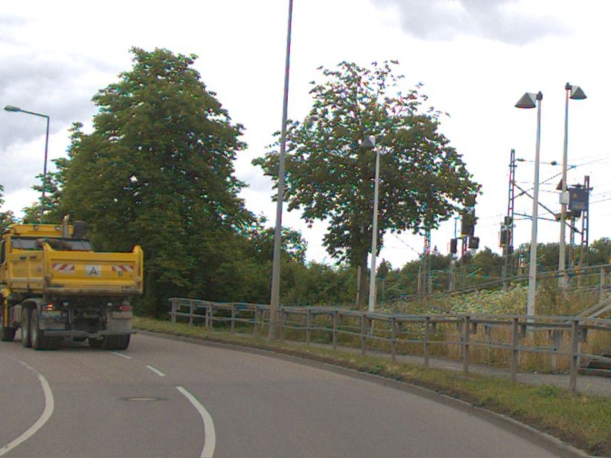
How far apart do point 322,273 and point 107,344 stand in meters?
19.9

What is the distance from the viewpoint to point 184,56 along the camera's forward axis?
57407 millimetres

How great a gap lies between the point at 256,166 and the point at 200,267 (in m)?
12.8

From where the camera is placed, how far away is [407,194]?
4196 cm

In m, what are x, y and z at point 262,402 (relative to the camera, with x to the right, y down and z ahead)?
(-0.65, 2.52, 19.25)

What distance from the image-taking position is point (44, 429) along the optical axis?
51.7ft

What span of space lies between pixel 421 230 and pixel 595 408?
30153 mm

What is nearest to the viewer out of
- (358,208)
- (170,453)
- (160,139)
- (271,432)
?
(170,453)

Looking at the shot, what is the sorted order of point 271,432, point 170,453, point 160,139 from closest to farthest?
point 170,453 → point 271,432 → point 160,139

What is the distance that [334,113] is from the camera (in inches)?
1732

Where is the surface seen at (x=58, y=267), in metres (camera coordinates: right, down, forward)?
(-6.24, 0.96, 32.92)

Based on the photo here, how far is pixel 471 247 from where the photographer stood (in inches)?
2375

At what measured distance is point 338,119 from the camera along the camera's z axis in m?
42.6

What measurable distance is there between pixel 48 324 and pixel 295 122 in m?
12.4

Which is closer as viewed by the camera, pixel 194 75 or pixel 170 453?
pixel 170 453

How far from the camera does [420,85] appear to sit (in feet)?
145

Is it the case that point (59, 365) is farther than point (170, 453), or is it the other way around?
point (59, 365)

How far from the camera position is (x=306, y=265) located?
201 feet

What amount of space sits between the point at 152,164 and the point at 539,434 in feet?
137

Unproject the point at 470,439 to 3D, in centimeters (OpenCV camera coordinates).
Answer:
(189, 231, 1420)

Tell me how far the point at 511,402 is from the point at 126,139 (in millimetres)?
39822

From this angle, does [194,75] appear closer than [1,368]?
No

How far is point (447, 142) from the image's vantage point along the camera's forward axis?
42.5 m
